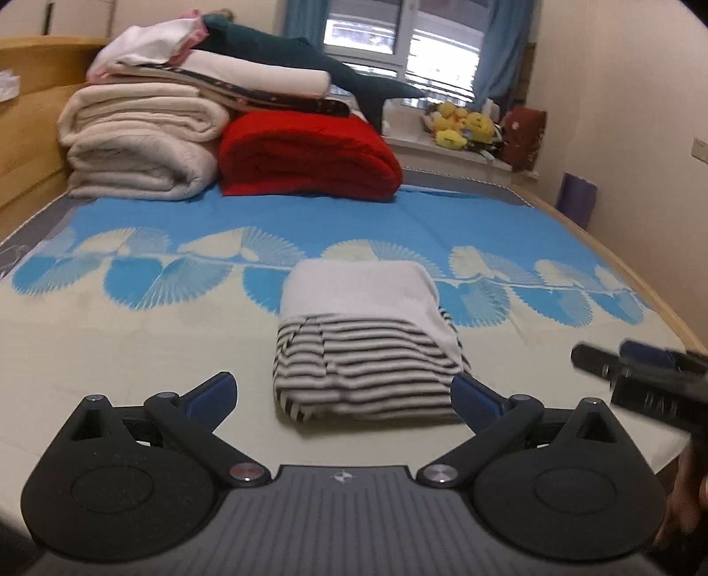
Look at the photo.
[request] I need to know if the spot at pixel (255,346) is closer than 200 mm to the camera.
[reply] No
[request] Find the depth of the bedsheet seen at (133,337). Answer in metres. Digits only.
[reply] 0.431
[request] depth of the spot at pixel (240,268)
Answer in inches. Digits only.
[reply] 24.6
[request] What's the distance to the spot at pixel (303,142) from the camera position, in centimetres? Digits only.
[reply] 87.2
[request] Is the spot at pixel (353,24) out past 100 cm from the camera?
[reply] Yes
